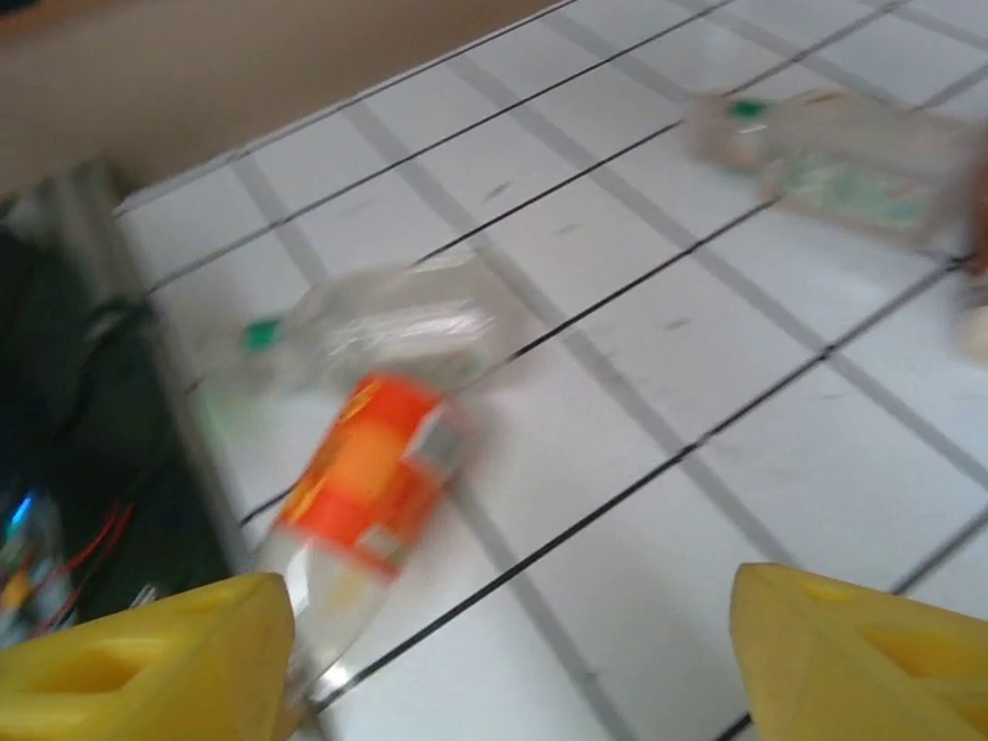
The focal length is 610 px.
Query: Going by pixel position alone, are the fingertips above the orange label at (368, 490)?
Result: Nope.
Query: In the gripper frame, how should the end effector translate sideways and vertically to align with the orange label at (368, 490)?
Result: Left: 2 inches / down: 3 inches.
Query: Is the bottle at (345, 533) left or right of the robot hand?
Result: Left.
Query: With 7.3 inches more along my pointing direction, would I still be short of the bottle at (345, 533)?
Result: Nope.
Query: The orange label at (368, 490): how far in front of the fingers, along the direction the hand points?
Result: 5 inches.
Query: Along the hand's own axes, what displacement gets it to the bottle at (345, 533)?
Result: Left: 2 inches / down: 4 inches / forward: 5 inches.
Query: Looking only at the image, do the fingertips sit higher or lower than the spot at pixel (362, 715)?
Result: Higher.
